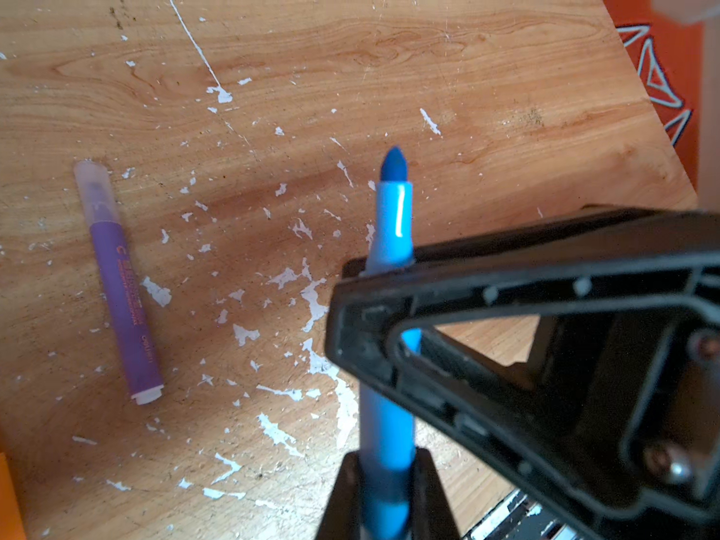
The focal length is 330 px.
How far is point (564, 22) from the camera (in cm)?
42.1
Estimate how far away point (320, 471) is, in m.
0.213
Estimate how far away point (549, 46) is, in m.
0.399
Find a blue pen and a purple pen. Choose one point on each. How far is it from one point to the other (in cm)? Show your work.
Blue pen: at (387, 425), depth ~ 7.9 cm
Purple pen: at (127, 315), depth ~ 18.3 cm
Difference in the image plane ~ 14.4 cm
Depth difference = 18.3 - 7.9 = 10.4 cm
Straight-line distance = sqrt(difference in the image plane**2 + depth difference**2) = sqrt(14.4**2 + 10.4**2) = 17.8 cm
